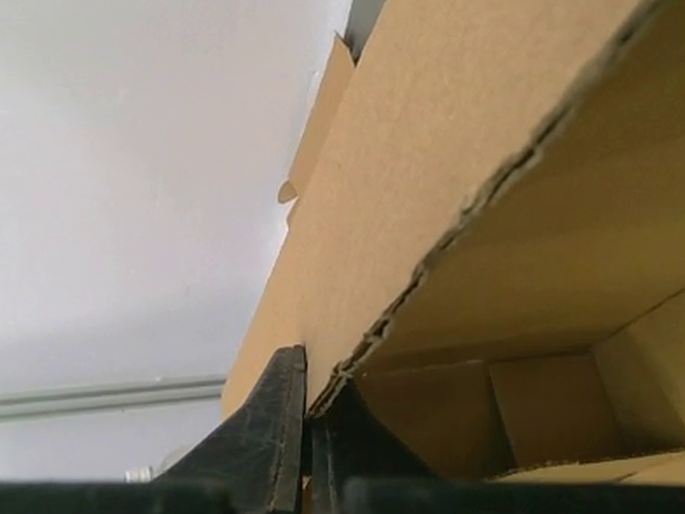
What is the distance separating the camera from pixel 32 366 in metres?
0.909

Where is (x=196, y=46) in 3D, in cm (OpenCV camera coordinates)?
(-13.4, -19.2, 63.1)

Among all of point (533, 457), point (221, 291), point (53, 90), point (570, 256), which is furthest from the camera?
point (221, 291)

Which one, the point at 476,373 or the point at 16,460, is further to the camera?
the point at 16,460

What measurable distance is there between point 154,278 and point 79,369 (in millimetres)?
211

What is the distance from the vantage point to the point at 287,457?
3.50 inches

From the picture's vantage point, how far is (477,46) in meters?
0.087

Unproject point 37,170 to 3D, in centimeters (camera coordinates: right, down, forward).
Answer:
(-30.8, -8.7, 68.5)

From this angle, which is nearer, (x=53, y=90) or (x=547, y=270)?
(x=547, y=270)

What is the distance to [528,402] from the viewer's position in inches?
11.88

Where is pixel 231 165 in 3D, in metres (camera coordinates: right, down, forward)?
(-0.120, -0.098, 0.742)

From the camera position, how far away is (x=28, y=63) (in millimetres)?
601

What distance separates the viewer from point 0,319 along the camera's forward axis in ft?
2.709

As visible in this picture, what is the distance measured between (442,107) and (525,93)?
19 mm

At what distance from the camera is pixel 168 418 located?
992 mm

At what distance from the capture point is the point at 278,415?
10.5cm

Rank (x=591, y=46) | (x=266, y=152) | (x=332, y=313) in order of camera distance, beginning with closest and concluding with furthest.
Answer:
1. (x=591, y=46)
2. (x=332, y=313)
3. (x=266, y=152)

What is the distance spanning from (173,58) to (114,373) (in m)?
0.511

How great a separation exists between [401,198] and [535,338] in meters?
0.201

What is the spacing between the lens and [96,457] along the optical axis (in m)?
0.926

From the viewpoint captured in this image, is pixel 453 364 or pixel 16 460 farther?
pixel 16 460

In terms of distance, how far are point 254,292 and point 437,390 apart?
64.6 centimetres

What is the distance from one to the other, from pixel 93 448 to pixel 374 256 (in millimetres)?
937
